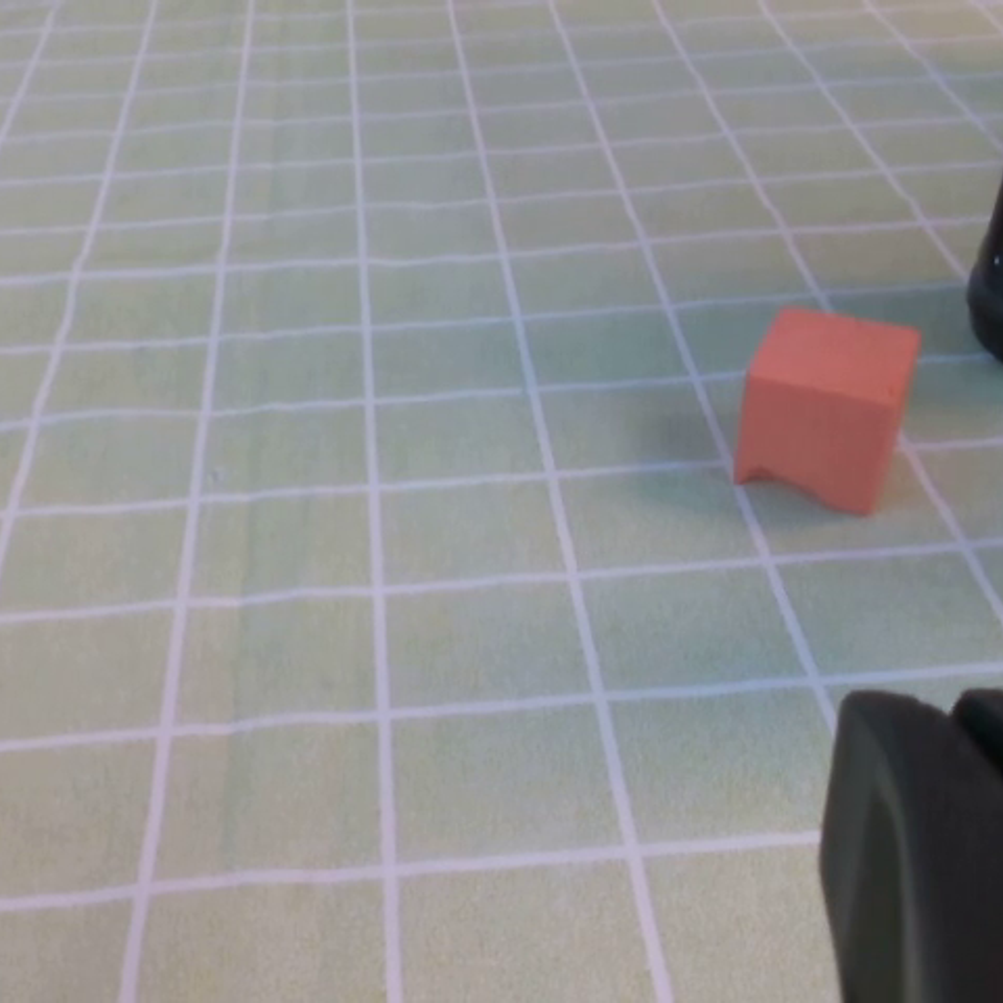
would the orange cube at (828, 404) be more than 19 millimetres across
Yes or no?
Yes
